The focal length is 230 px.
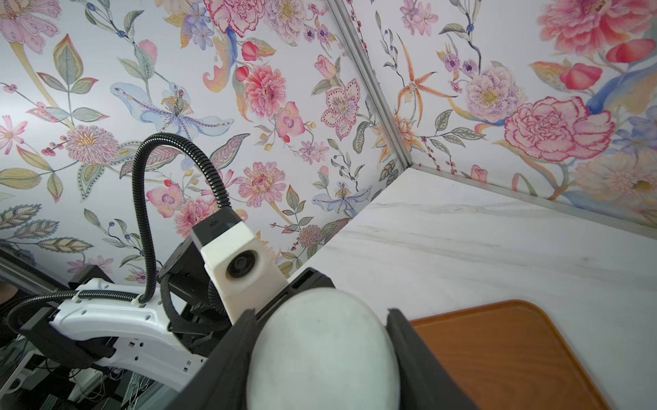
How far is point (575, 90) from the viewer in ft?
1.16

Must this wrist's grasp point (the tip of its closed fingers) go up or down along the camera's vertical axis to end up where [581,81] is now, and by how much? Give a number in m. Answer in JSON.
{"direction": "up", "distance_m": 0.211}

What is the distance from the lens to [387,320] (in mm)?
94

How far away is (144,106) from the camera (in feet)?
1.90

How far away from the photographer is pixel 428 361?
6.7 cm

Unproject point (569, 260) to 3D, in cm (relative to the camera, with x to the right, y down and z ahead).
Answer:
(43.0, 10.4, 39.6)

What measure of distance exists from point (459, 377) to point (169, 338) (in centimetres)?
42.8

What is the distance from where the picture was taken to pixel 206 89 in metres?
0.62

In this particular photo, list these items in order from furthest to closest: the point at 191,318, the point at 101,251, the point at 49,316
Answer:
the point at 101,251 → the point at 49,316 → the point at 191,318

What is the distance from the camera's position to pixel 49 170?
0.55 meters

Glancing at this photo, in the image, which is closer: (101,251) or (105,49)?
(105,49)

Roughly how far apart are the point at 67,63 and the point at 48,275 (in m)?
0.49

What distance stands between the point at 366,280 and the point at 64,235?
2.593ft

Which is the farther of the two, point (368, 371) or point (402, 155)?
point (402, 155)

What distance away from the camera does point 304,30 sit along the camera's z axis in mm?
665

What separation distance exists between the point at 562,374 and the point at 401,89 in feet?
2.12

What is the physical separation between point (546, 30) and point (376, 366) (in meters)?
0.50

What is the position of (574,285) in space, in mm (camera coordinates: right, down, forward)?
(411, 134, 371)

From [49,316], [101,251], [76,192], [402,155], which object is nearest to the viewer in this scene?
[49,316]

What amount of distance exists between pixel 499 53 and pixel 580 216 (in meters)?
0.33

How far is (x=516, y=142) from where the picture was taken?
486 mm

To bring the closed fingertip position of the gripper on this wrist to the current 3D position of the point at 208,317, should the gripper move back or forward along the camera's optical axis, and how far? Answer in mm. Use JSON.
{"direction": "forward", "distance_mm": 115}

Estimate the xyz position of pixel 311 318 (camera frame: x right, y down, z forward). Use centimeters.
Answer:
(-0.3, 3.9, 7.9)

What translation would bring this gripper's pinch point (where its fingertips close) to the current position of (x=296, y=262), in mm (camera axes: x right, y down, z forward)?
(-93, 182, 777)

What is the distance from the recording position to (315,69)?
0.71 meters

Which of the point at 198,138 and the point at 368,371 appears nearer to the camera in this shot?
the point at 368,371

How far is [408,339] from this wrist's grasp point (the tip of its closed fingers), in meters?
0.04
